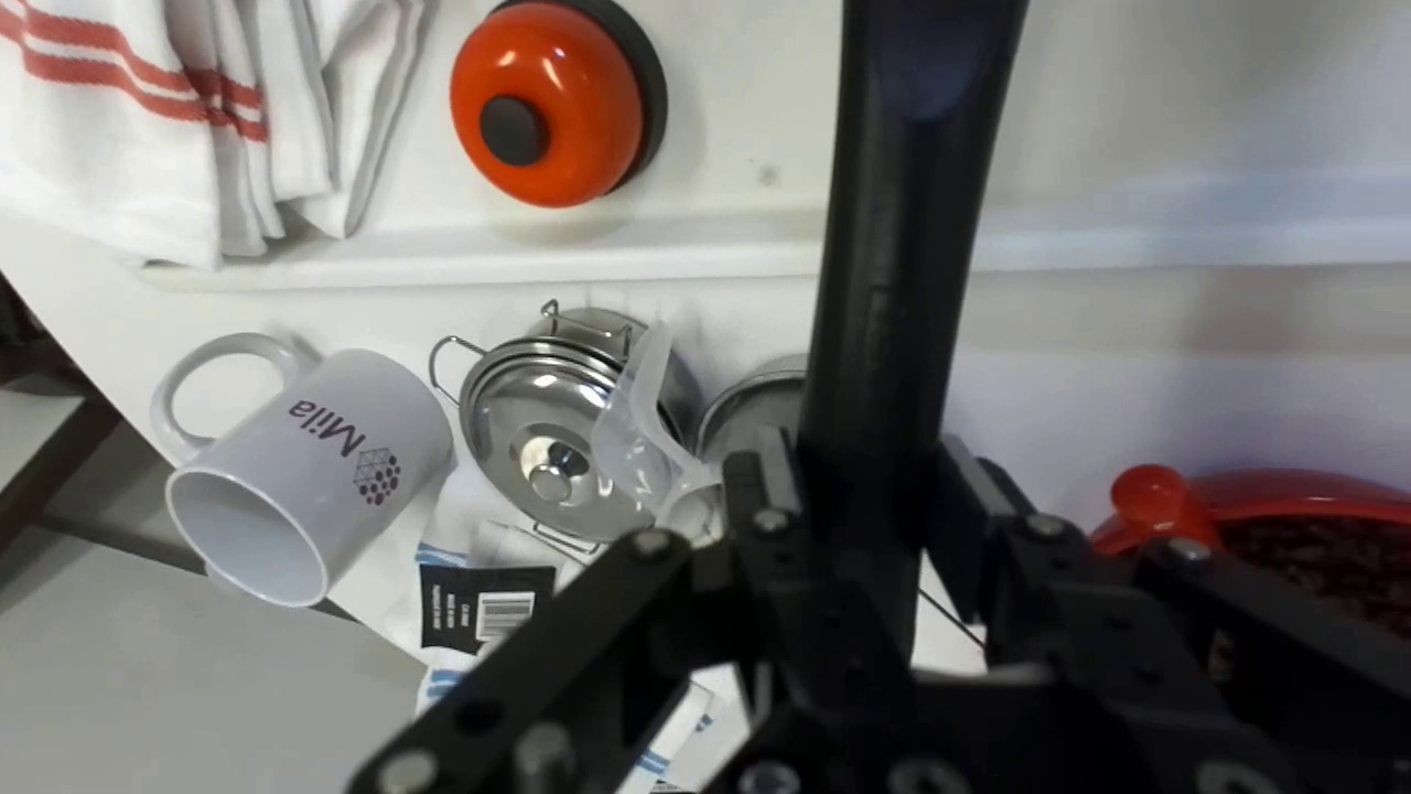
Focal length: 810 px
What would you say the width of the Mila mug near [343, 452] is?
12.2 cm
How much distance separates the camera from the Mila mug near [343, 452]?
34.4 cm
